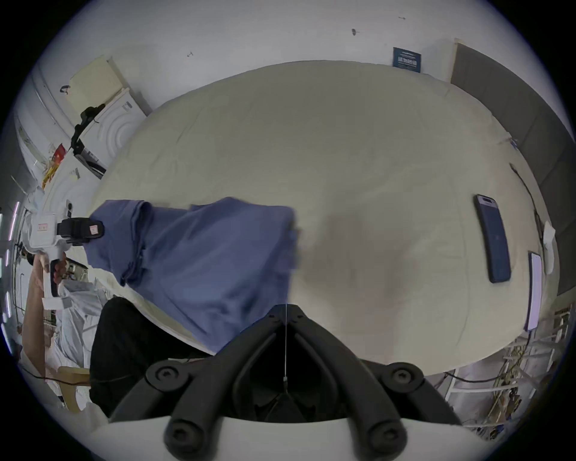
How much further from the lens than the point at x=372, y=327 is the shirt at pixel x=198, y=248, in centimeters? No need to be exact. 7
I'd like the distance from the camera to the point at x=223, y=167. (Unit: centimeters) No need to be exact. 28
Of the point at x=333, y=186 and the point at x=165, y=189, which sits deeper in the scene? point at x=165, y=189
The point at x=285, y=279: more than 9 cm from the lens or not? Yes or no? Yes.
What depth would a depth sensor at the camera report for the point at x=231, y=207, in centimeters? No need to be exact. 24
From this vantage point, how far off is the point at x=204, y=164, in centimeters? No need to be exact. 30
